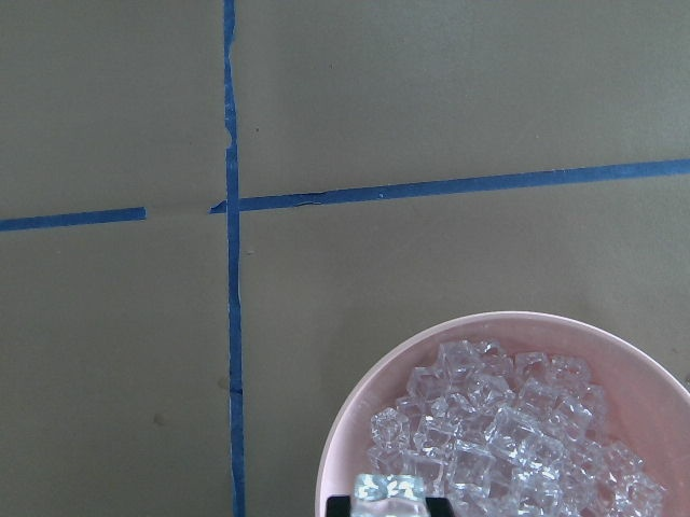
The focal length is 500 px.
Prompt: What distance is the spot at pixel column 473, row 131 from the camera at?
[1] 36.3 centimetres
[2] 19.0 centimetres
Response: 1

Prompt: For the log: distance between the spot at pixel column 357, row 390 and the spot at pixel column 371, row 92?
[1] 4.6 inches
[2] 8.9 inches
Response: 2

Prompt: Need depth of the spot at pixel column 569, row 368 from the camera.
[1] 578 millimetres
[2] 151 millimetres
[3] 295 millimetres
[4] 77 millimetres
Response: 3

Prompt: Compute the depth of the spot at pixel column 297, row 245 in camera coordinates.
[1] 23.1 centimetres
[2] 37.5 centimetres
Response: 2

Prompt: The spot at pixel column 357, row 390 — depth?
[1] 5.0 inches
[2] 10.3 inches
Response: 2

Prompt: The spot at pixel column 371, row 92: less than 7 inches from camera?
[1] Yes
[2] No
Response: 2

